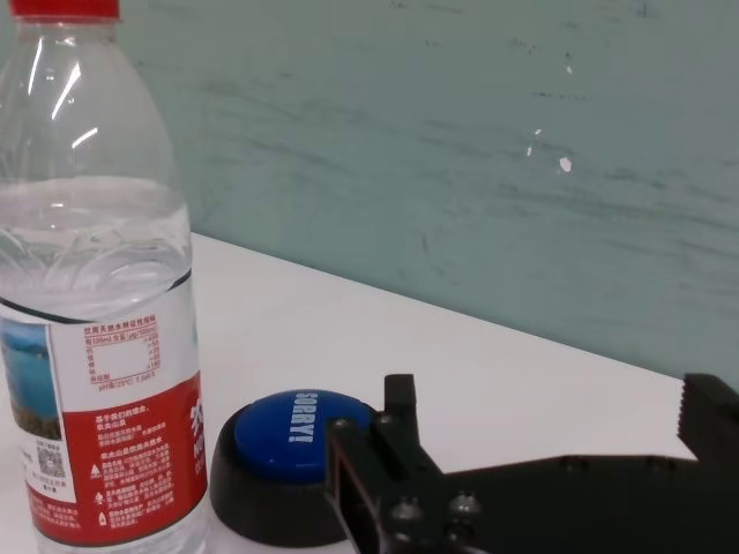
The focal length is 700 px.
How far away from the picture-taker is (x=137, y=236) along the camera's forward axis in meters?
0.221

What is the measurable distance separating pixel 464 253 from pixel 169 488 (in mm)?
320

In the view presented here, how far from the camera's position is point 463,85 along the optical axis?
1.588 ft

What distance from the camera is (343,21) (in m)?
0.530

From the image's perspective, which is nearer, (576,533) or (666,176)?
(576,533)

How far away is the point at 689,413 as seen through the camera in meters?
0.168

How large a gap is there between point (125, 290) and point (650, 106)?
32.6cm

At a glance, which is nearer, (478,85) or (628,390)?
(628,390)

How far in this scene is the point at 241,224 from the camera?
2.185ft

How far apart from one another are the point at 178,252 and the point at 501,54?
0.304 metres

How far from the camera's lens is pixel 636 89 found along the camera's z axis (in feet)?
1.364

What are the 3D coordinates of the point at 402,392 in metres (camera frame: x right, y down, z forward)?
(0.005, 0.025, 0.161)

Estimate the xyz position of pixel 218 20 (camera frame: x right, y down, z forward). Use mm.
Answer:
(-139, -230, 608)

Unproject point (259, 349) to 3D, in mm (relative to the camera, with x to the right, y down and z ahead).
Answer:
(-82, 42, 471)

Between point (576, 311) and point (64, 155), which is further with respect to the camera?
point (576, 311)

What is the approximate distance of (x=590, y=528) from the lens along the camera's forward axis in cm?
10.4

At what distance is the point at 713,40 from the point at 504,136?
137mm

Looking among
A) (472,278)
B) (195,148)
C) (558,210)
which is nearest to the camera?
(558,210)

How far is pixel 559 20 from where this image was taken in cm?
43.2

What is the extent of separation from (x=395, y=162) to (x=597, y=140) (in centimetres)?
15.8

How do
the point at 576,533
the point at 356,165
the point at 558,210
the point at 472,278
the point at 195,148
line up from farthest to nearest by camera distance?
1. the point at 195,148
2. the point at 356,165
3. the point at 472,278
4. the point at 558,210
5. the point at 576,533

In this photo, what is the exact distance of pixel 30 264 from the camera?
20.7 centimetres
